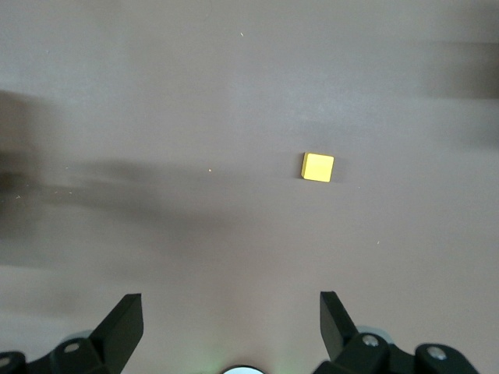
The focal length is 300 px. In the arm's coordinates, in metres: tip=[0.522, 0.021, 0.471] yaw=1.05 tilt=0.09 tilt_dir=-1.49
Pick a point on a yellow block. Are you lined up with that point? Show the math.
Yellow block: at (319, 166)
Going straight down, the gripper lands at: (261, 178)
Offset right in the image ≈ 0.113 m
Offset up in the image ≈ 0.030 m
Image right, in the arm's axes = (cos(yaw), sin(yaw)) = (cos(1.05), sin(1.05)) = (0.498, 0.867)
Image up, in the arm's axes = (-sin(yaw), cos(yaw)) = (-0.867, 0.498)
Move = offset right * image right + offset up * image up = 0.113 * (0.498, 0.867) + 0.030 * (-0.867, 0.498) = (0.030, 0.113) m
Goal = tip + move = (0.522, 0.021) + (0.030, 0.113) = (0.552, 0.134) m
Length of the move = sqrt(0.030^2 + 0.113^2) = 0.117 m
Lined up (within 0.02 m)? 0.117 >= 0.02, so no
